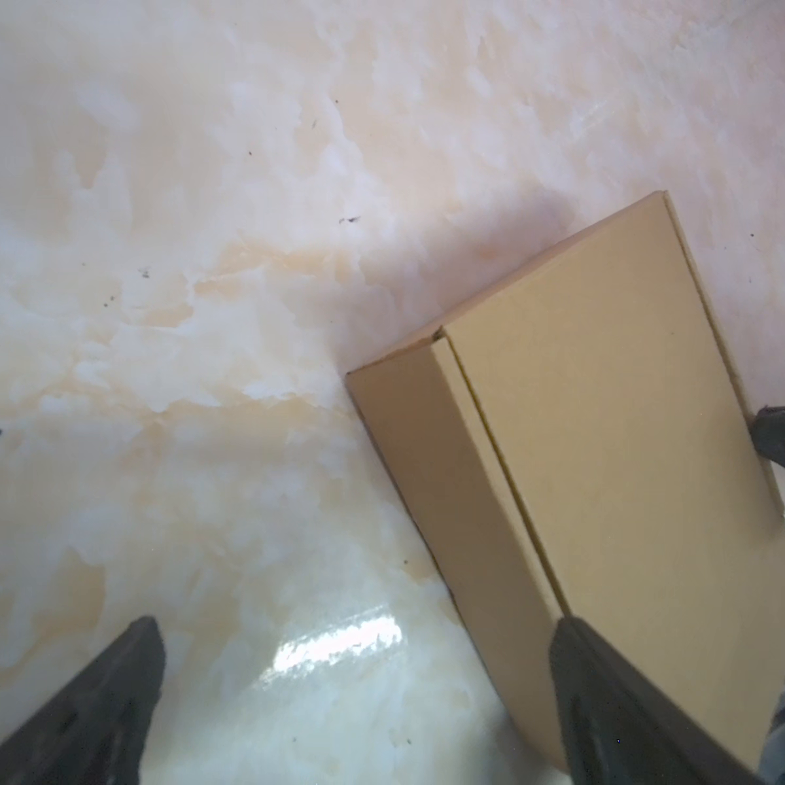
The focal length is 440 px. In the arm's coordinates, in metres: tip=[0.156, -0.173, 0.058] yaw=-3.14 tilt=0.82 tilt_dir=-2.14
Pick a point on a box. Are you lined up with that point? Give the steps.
Box: pixel (552, 413)
Where the gripper would land if it went straight down: (275, 590)
Error right in the picture ≈ 0.067 m
Error up in the picture ≈ 0.051 m
Picture right, in the arm's axes = (cos(yaw), sin(yaw)) = (cos(-3.14), sin(-3.14)) = (-1.000, -0.002)
Picture up, in the arm's axes = (-sin(yaw), cos(yaw)) = (0.002, -1.000)
Move = error right · picture right + error up · picture up = 0.067 · (-1.000, -0.002) + 0.051 · (0.002, -1.000) = (-0.067, -0.051) m
Goal = tip + move = (0.156, -0.173) + (-0.067, -0.051) = (0.089, -0.224) m
Length of the move = √((-0.067)² + (-0.051)²) = 0.084 m
Lined up (within 0.02 m)? 0.084 ≥ 0.02, so no
